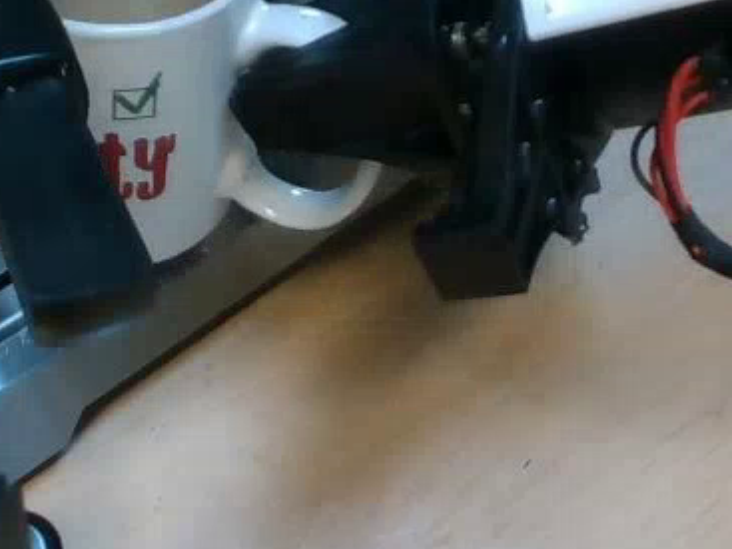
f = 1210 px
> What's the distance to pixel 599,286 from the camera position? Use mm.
451mm
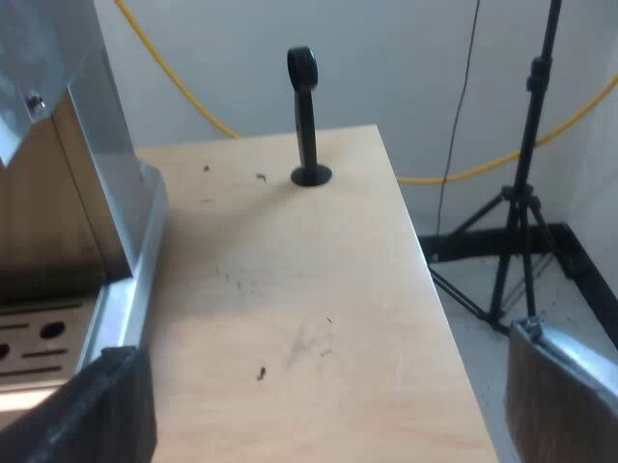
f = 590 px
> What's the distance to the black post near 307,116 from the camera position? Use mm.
652mm
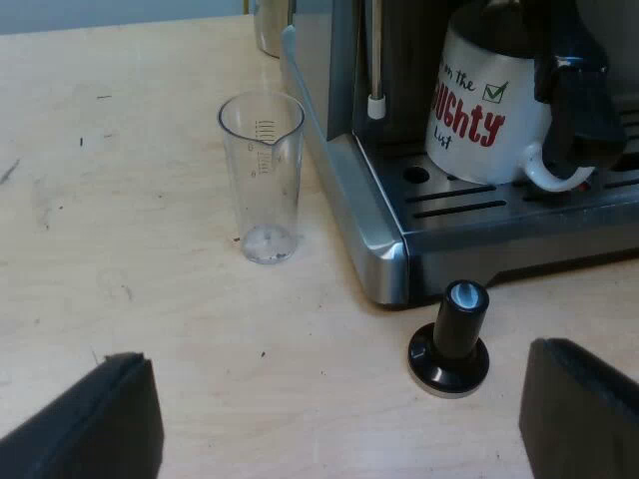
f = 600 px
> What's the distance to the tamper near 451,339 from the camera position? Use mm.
346mm
